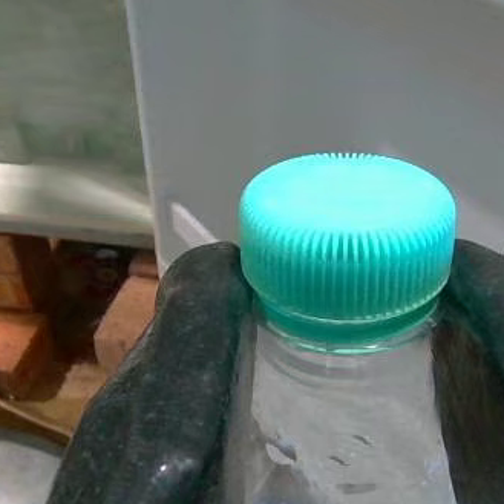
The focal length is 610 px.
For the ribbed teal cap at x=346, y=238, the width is 2.8 centimeters.
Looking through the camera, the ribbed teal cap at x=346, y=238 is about 7.3 centimeters away.
